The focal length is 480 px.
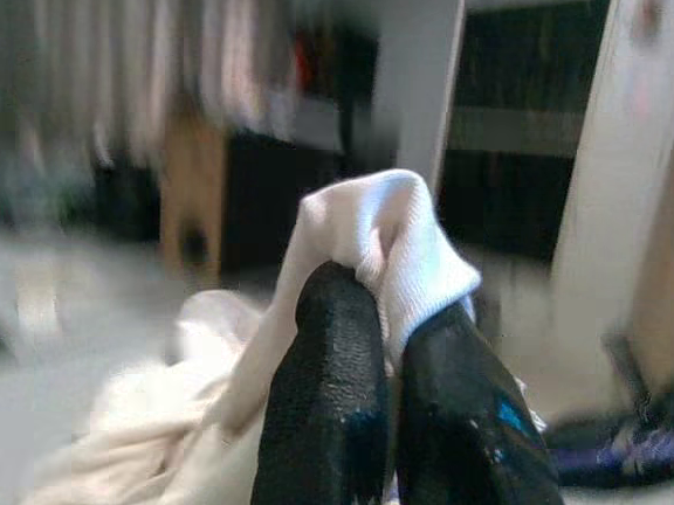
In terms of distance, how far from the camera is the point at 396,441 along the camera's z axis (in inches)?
2.57

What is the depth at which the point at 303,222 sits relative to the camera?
10.2cm

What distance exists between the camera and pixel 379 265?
0.079 m

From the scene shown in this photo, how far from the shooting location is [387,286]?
7.5cm

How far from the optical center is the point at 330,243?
0.304ft

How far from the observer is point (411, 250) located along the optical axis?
0.078 m

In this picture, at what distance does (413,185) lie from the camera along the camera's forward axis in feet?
0.293
